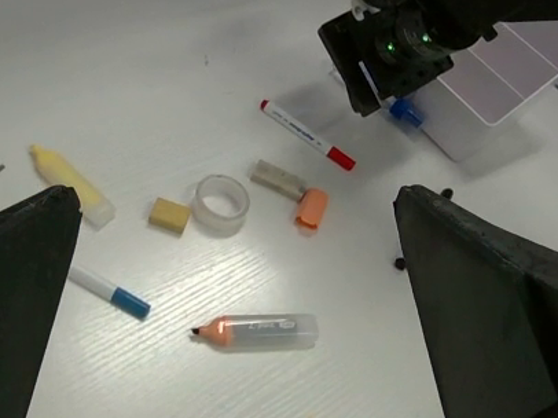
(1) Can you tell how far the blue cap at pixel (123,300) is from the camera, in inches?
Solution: 16.5 inches
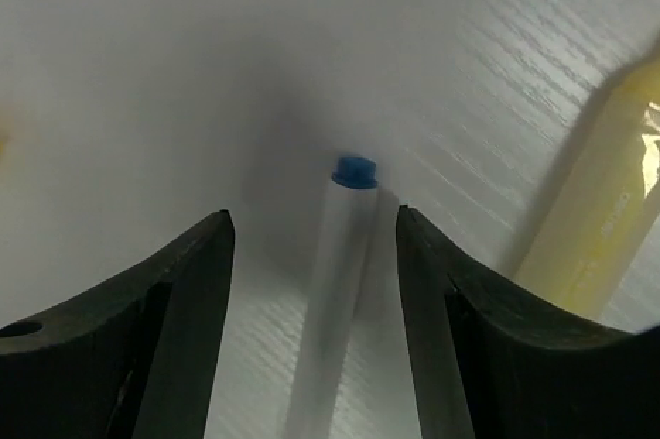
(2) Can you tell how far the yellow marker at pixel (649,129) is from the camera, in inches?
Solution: 5.2 inches
